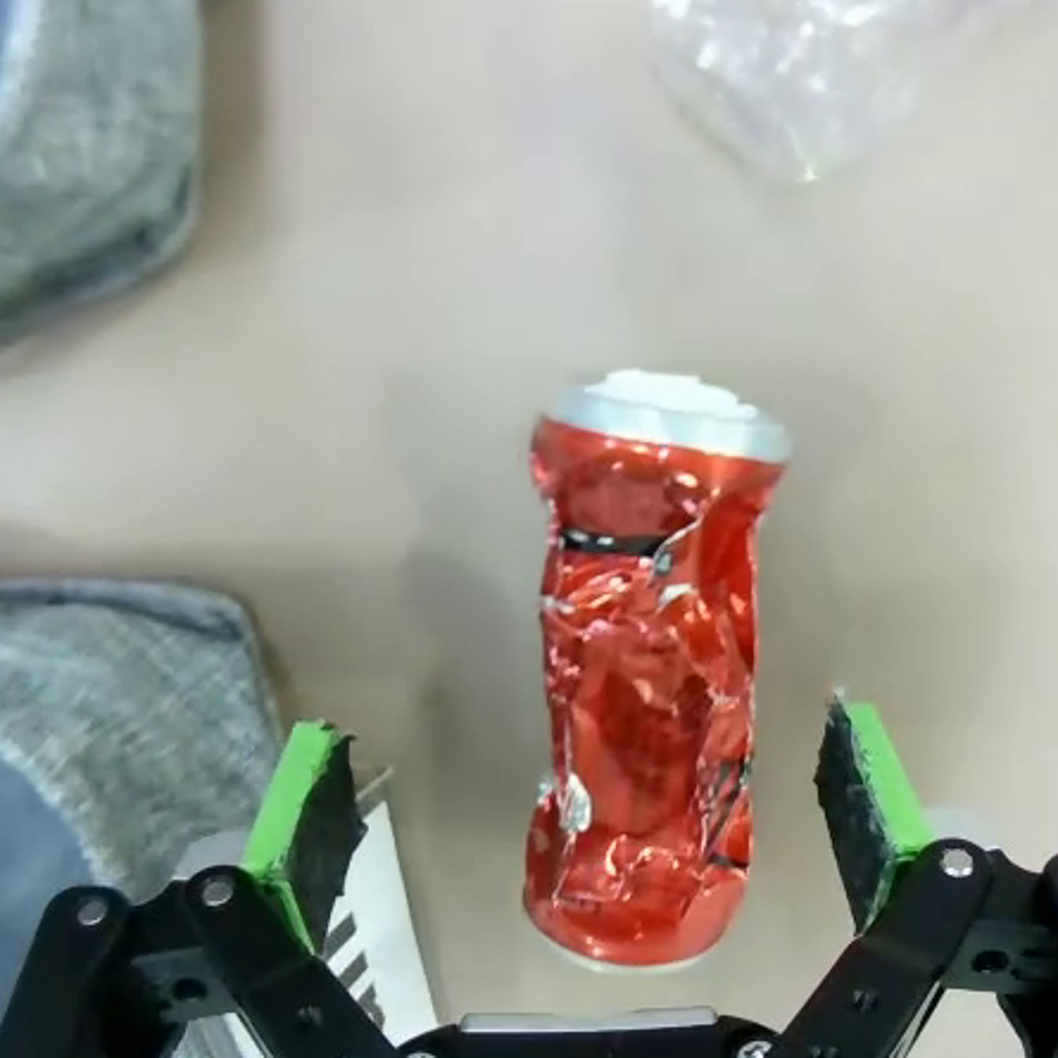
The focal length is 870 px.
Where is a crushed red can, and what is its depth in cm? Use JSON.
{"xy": [657, 469], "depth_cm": 15.0}
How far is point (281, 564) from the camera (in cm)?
20.7
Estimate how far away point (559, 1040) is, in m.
0.076
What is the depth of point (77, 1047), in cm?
6.9
